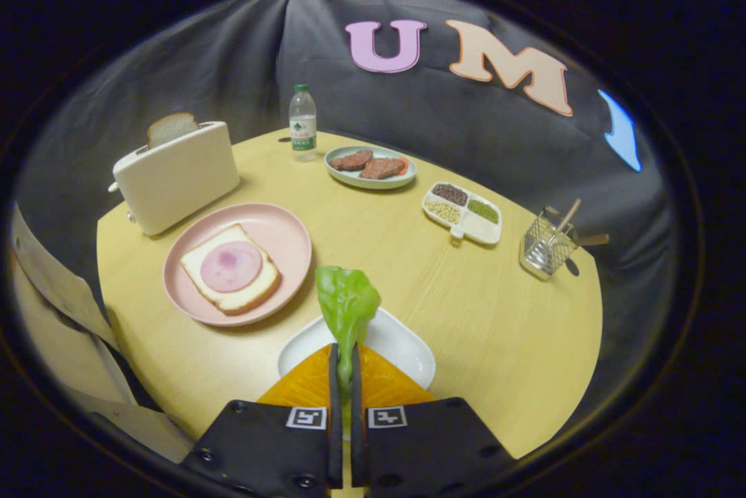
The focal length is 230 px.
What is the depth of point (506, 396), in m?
0.175
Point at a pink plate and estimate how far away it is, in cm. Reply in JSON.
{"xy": [266, 228], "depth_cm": 32.6}
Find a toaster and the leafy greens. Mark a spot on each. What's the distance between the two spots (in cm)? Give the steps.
Toaster: at (177, 176), depth: about 27.3 cm
Leafy greens: at (347, 304), depth: about 14.4 cm
Offset in the image plane: about 34.2 cm
Depth offset = 27.3 - 14.4 = 12.9 cm
Total distance = sqrt(offset in the image plane^2 + depth offset^2) = sqrt(34.2^2 + 12.9^2) = 36.6 cm
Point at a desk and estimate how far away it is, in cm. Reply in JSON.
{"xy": [488, 318], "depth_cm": 25.3}
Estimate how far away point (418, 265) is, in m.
0.312
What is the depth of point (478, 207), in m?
0.396
